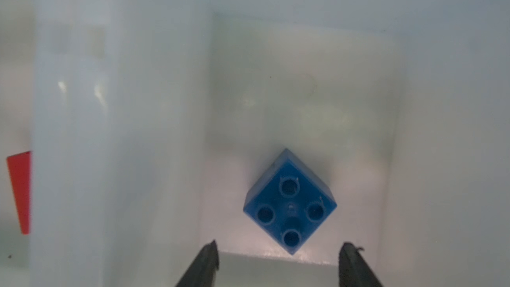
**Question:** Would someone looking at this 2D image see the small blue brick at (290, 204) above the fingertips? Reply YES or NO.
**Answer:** YES

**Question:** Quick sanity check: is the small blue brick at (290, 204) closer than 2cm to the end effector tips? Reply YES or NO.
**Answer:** NO

